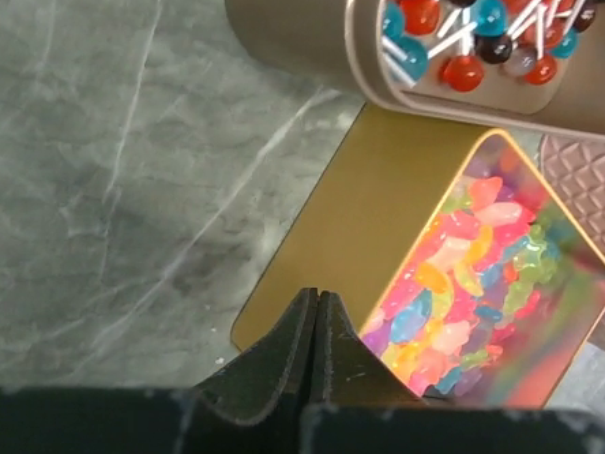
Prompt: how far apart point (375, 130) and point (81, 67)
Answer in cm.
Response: approximately 9 cm

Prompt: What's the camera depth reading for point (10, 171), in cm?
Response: approximately 13 cm

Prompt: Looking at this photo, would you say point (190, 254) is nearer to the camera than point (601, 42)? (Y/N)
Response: Y

